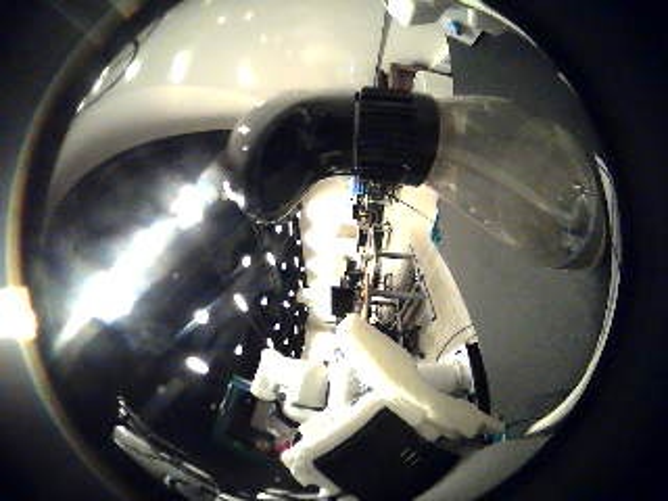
| the spot at pixel 387,255/the spot at pixel 414,347 closer to camera | spot at pixel 414,347 |
| nearest pick (the spot at pixel 230,209, the spot at pixel 443,245) | spot at pixel 443,245 |
| the spot at pixel 228,368 depth from viewpoint (m) | 3.00 |
| depth of the spot at pixel 211,343 (m) | 2.70 |
